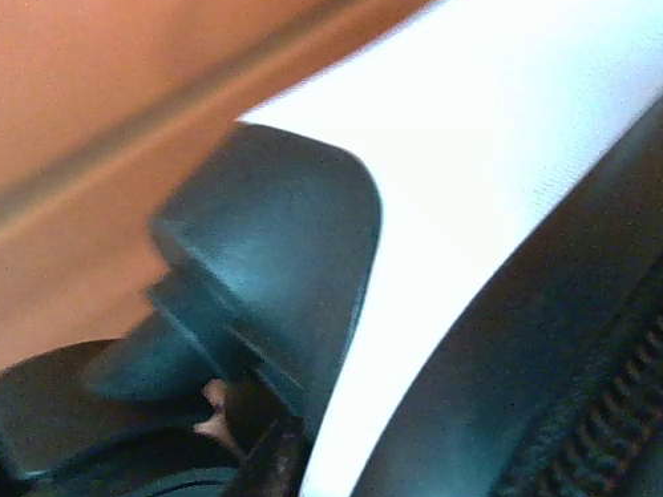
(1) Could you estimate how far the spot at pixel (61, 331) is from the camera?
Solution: Estimated at 0.278 metres.
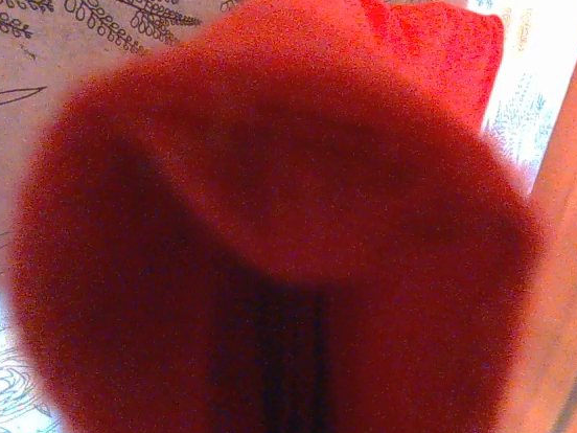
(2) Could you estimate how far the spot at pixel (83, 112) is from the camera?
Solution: Estimated at 0.090 metres.
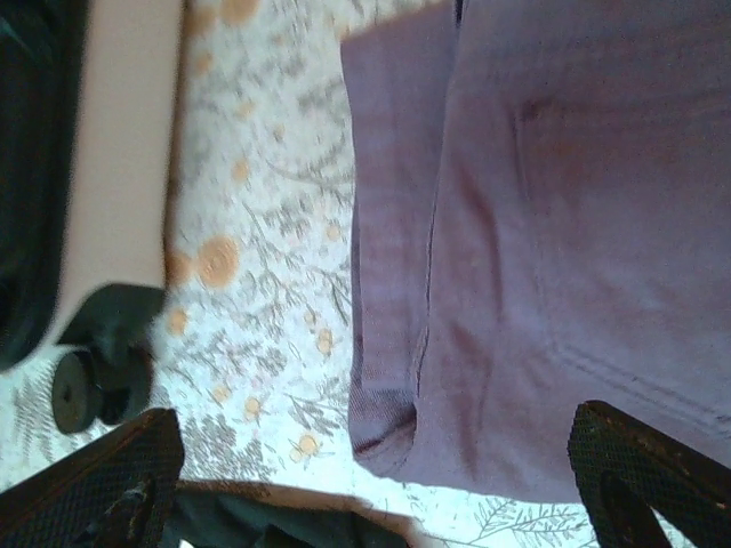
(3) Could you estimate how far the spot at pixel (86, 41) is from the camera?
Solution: Estimated at 0.264 metres.
